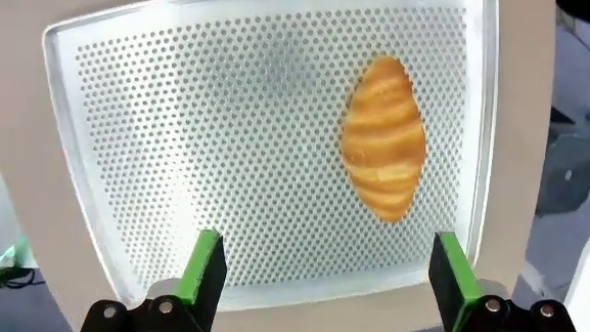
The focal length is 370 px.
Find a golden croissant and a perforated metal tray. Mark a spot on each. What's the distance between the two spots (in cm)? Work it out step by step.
Golden croissant: at (382, 137), depth ≈ 28.4 cm
Perforated metal tray: at (200, 104), depth ≈ 29.8 cm
Gap in the image plane ≈ 15.1 cm
Depth gap = 29.8 − 28.4 = 1.4 cm
Straight-line distance = √(gap in the image plane² + depth gap²) = √(15.1² + 1.4²) = 15.2 cm
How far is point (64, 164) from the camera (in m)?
0.296
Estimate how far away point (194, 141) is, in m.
0.308
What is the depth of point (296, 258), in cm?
35.8
